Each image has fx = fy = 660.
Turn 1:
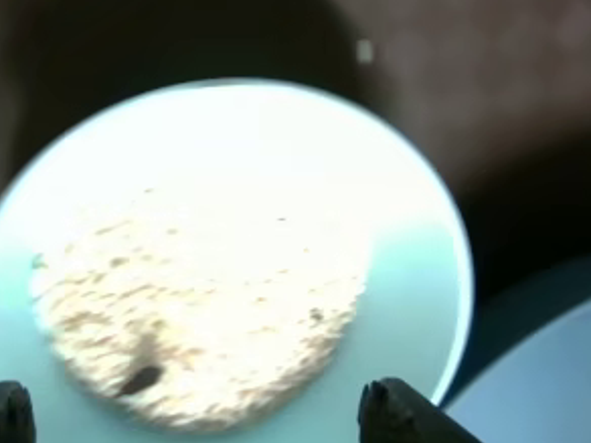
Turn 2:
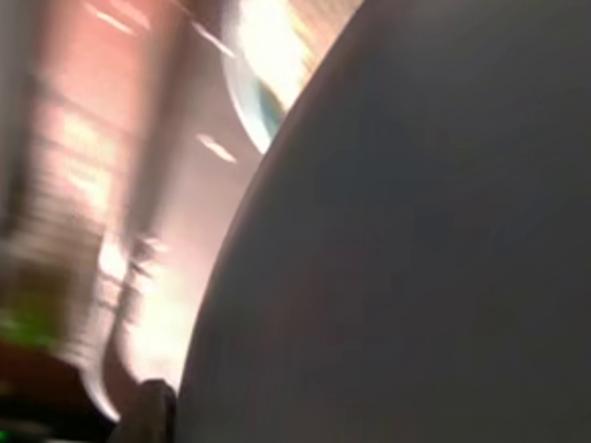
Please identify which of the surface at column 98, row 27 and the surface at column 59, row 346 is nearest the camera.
Pretty sure it's the surface at column 98, row 27.
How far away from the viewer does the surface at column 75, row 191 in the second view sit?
Its depth is about 26.3 centimeters.
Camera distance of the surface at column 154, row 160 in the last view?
Maybe 26.4 centimeters.
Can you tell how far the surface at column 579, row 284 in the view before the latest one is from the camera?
About 19.4 centimeters.
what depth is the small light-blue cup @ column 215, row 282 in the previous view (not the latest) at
I'd say 18.5 centimeters.
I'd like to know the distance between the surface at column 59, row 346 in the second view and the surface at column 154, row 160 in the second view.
Just about 9.8 centimeters.
